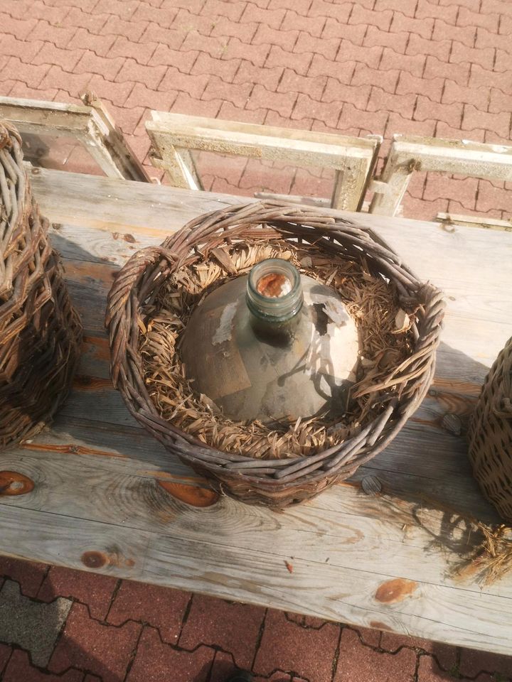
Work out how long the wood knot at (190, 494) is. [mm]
From one end to the other, the wood knot at (190, 494) is roughly 98 mm.

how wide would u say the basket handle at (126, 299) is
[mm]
The width across the basket handle at (126, 299) works out to 38 mm.

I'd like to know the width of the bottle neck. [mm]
The bottle neck is approximately 69 mm in width.

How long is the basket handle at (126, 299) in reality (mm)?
The longest side of the basket handle at (126, 299) is approximately 183 mm.

